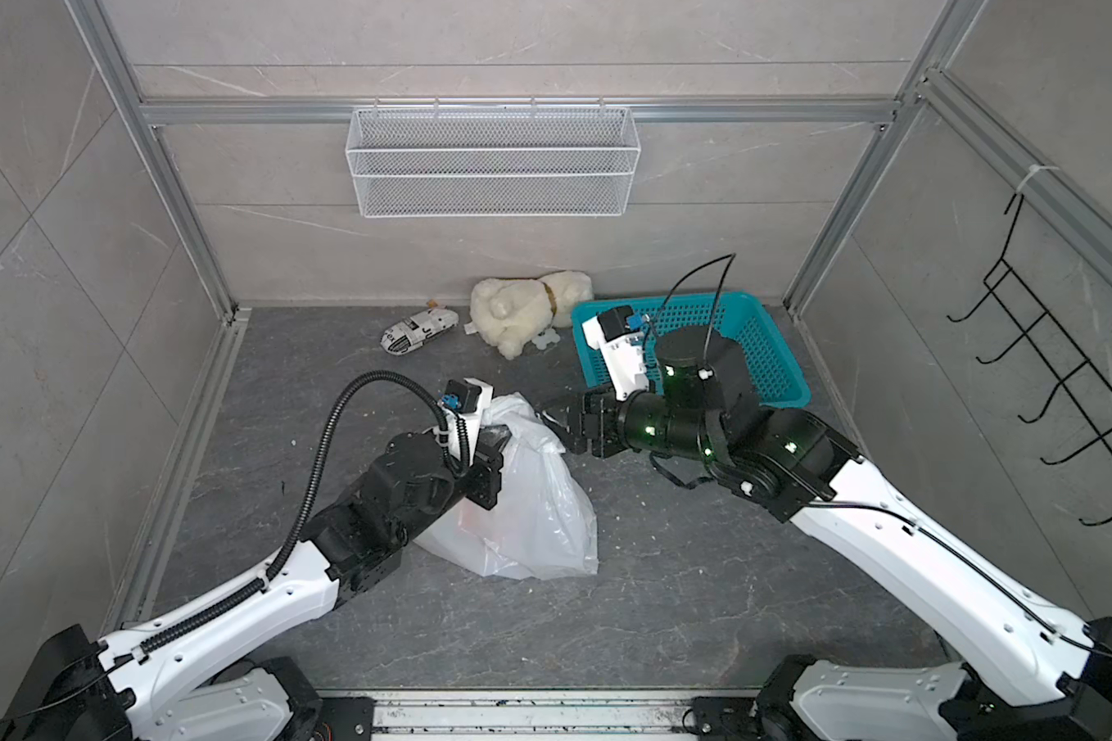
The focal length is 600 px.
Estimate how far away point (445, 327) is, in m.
1.159
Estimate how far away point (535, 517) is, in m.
0.798
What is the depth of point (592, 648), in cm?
81.9
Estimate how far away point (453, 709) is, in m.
0.777
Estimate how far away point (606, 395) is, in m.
0.582
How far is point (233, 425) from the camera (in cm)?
105.9
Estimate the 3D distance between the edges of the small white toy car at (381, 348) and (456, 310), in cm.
16.5
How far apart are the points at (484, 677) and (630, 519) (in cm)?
32.0
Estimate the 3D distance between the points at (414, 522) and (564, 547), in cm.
26.4
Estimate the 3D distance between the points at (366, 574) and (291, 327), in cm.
75.5
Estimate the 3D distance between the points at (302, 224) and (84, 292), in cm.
39.0
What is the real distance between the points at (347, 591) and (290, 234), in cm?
78.1
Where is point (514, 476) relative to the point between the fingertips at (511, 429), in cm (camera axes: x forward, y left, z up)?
1.8, -0.5, -6.2
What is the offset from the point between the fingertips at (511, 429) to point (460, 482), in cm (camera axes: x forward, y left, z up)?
-9.7, 6.0, -4.6
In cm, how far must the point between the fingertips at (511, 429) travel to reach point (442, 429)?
14.2
